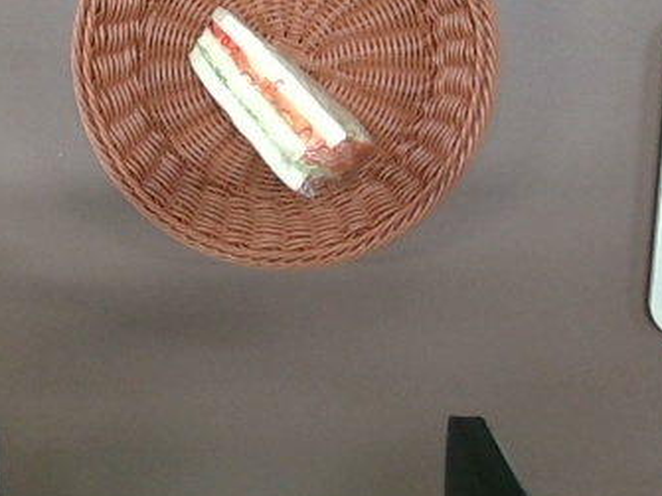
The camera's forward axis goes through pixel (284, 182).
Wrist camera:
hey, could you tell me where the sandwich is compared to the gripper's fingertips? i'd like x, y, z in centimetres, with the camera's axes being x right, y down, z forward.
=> [0.9, -10.2, 32.2]
